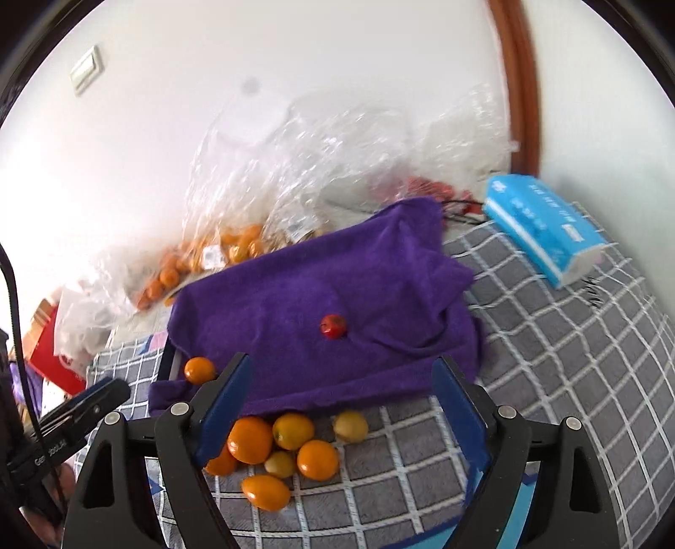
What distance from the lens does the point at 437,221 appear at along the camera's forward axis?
317 mm

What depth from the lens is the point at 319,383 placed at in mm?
225

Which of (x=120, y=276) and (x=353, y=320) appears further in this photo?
(x=120, y=276)

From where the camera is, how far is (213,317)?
1.057ft

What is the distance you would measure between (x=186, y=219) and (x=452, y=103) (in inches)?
19.45

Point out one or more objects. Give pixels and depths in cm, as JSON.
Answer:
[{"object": "small red fruit", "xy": [333, 326], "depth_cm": 24.4}, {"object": "blue tissue pack", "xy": [544, 228], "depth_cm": 20.7}, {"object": "purple towel", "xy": [321, 296], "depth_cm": 29.8}]

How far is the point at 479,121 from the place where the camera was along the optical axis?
1.004 feet

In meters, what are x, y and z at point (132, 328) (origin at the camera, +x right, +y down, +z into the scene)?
(-0.398, 0.076, 0.369)

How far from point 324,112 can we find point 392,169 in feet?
0.603

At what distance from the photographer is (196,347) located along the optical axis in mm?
291

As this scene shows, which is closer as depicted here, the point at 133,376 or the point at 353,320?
the point at 353,320

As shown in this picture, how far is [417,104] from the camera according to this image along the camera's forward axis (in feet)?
1.195

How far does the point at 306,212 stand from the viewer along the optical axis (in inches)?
13.59

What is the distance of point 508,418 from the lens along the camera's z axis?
0.061 metres

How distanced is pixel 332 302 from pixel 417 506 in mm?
219

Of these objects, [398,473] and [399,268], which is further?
[399,268]

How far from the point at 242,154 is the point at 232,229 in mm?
121

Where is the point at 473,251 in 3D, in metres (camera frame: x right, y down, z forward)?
(0.158, -0.044, 0.284)
